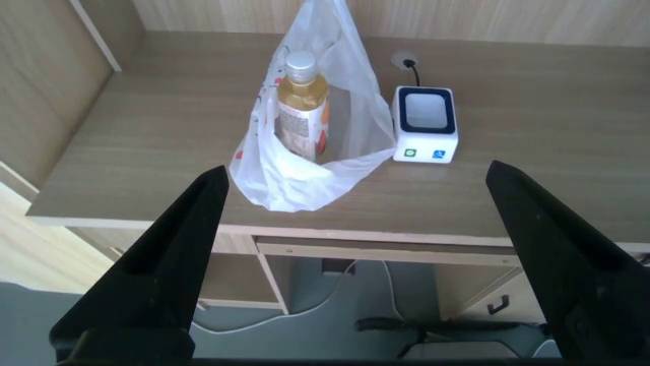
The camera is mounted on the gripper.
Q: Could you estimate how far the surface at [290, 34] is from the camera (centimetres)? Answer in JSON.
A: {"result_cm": 45.3}
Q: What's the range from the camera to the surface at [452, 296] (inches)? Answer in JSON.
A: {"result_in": 37.7}
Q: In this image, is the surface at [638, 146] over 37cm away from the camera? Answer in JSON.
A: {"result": true}
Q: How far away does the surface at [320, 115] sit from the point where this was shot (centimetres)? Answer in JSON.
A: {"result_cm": 43.9}
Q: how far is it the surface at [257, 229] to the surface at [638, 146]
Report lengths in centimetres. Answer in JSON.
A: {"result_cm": 62.0}
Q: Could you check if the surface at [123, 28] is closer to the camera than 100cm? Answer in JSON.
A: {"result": true}
